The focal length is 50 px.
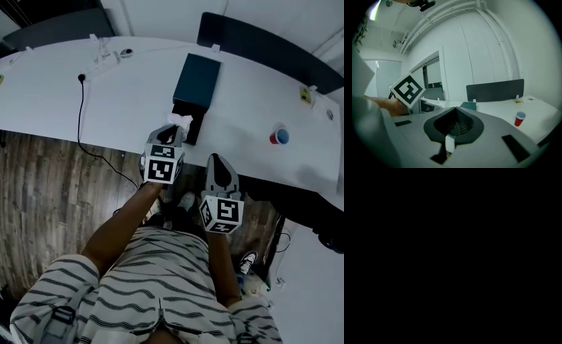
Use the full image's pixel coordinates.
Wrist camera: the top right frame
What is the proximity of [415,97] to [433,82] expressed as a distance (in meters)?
1.29

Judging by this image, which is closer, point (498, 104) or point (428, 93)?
point (498, 104)

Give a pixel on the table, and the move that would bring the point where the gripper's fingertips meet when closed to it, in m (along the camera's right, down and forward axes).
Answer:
(496, 113), offset (0.369, 0.219, 0.233)

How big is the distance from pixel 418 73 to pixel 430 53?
0.94 metres

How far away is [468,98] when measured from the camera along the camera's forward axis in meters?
0.65

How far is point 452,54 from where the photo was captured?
799mm

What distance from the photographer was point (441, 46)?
2.817 ft

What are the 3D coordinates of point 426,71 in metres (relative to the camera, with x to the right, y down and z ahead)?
(-0.933, -0.360, 1.344)

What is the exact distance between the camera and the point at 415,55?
1.32 metres

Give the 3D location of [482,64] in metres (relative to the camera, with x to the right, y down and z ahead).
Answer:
(0.374, -0.275, 0.641)

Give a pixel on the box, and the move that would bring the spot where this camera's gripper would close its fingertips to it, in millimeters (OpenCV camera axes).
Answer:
(468,105), offset (122, 177, 373)

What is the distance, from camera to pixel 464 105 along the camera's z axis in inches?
19.45

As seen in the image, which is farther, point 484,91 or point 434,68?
point 434,68

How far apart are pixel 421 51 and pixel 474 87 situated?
173.4cm

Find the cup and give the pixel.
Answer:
(520, 118)

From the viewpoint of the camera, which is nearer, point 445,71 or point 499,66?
point 499,66

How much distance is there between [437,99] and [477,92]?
74.3cm

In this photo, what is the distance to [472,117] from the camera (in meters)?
0.06

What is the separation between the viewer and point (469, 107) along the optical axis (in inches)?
16.93

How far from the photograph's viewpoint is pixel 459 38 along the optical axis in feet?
2.35
